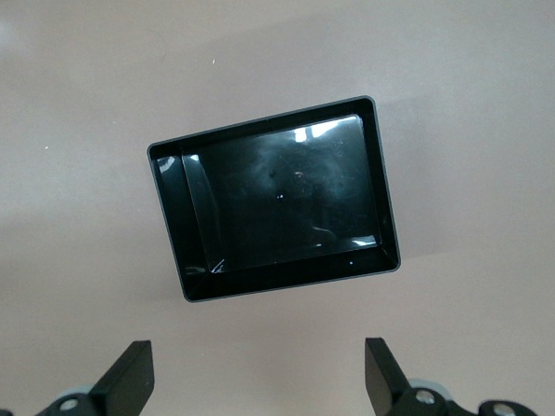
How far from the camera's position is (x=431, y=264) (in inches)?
22.94

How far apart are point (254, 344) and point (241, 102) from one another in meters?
0.424

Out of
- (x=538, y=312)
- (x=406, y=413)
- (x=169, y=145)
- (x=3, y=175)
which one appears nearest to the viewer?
(x=406, y=413)

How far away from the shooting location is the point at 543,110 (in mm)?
524

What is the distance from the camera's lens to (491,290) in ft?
1.887

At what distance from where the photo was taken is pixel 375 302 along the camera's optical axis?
606mm

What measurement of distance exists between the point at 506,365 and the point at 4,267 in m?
0.930

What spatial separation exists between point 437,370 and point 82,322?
2.158 feet

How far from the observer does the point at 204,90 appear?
59.1 centimetres

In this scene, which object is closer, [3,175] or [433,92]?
[433,92]

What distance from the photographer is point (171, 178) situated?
561 millimetres

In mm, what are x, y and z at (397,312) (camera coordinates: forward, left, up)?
(603, -204, -178)

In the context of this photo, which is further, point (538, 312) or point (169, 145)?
point (538, 312)

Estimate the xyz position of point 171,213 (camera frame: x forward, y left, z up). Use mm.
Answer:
(540, 158, -8)

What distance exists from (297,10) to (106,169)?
41.2 cm

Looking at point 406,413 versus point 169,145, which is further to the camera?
point 169,145

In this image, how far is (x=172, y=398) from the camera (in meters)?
0.691

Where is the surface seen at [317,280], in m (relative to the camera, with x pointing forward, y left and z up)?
(0.512, -0.057, -0.103)

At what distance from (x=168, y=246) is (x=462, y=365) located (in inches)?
21.59

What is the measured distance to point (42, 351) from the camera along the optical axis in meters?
0.714

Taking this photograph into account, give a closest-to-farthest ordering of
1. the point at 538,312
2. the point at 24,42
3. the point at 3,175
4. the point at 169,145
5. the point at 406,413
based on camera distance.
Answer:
the point at 406,413 → the point at 169,145 → the point at 538,312 → the point at 24,42 → the point at 3,175

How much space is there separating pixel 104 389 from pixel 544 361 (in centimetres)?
70.9

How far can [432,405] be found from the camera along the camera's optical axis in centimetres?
9.8
